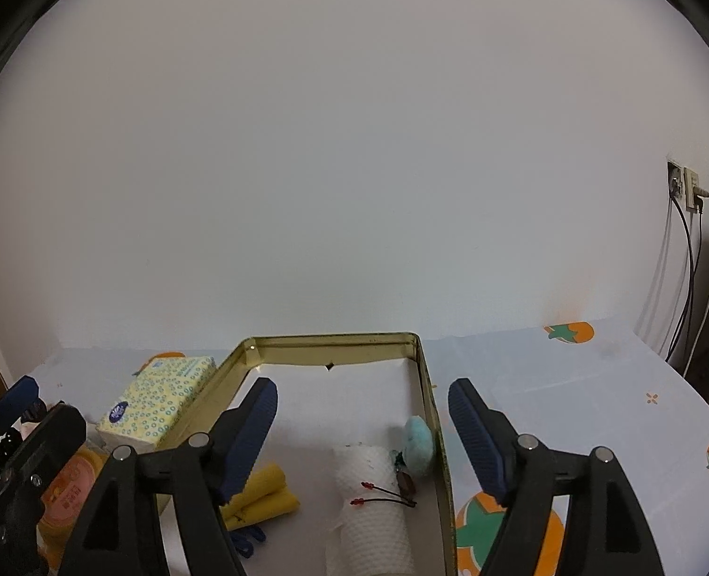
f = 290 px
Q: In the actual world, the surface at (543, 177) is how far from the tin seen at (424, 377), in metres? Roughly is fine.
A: Somewhere around 0.28 metres.
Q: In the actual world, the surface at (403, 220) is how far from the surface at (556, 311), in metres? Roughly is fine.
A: Somewhere around 0.26 metres.
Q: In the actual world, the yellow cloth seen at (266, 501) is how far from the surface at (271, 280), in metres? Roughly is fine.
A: Somewhere around 0.26 metres.
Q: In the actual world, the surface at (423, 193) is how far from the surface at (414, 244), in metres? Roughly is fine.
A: Somewhere around 0.06 metres.
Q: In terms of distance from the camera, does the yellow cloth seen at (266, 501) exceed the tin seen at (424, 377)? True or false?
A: false
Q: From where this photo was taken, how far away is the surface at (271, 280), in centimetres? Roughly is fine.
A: Close to 35 centimetres.
